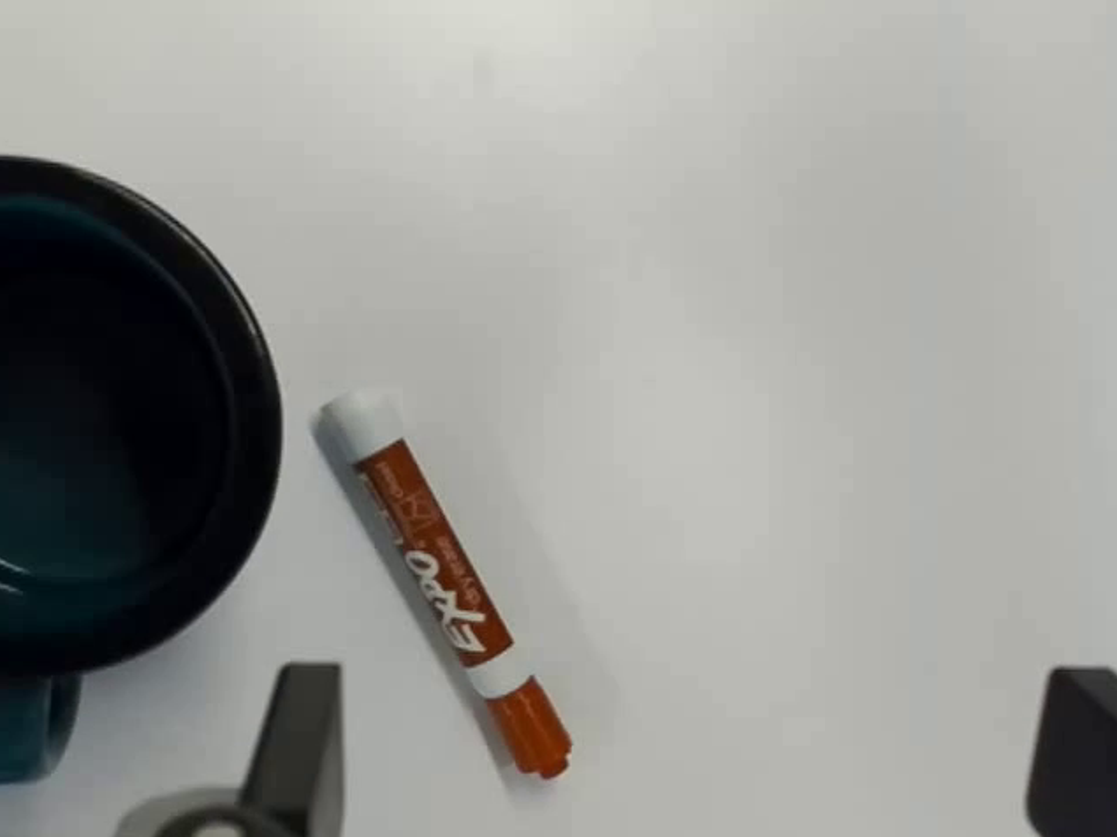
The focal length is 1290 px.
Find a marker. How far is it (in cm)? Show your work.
Pixel: (365, 410)
Edges: (351, 392), (552, 777)
Size in the image = √((552 - 351)² + (777 - 392)²) = 434 px
Physical size ≈ 11.9 cm
Distance = focal length × physical size / size in the image = 1290 × 11.9 / 434 = 35.4 cm
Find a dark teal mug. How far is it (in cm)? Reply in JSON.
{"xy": [13, 407], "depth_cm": 32.4}
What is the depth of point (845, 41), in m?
0.365
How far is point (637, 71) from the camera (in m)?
0.358
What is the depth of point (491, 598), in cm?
35.4
